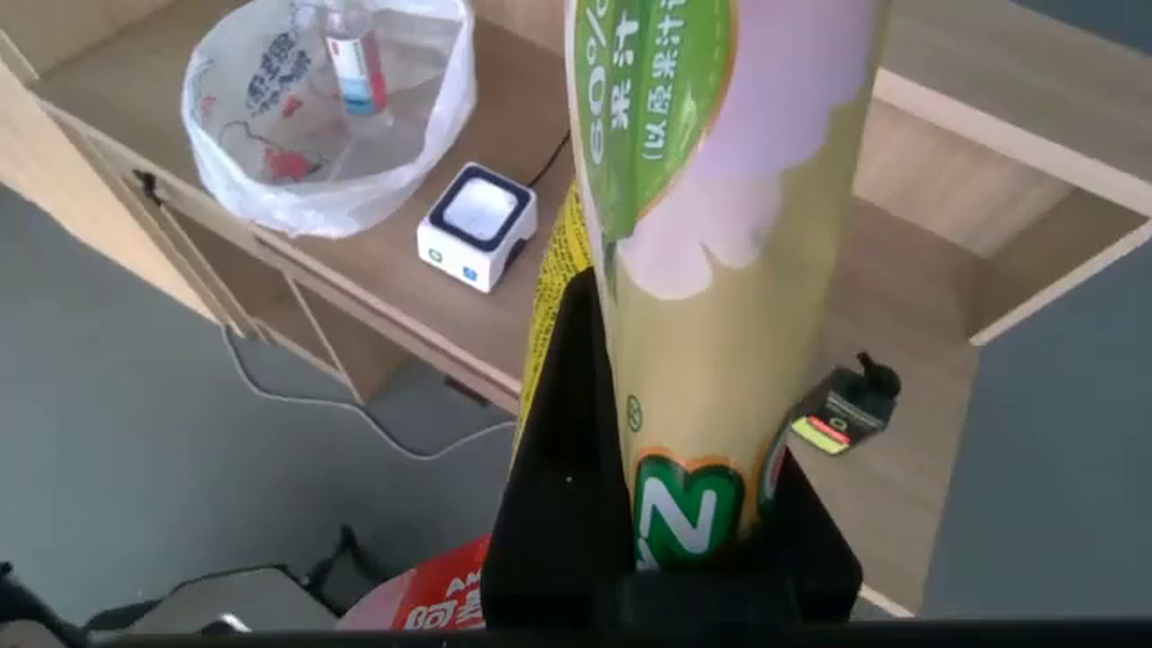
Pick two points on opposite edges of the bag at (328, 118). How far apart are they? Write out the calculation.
Physical size ≈ 27.3 cm
Endpoints: (184, 118), (467, 118)
Size in pixels = 467 − 184 = 283 px
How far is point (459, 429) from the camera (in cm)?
125.9
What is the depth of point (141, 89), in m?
0.765
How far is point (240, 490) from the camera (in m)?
1.182
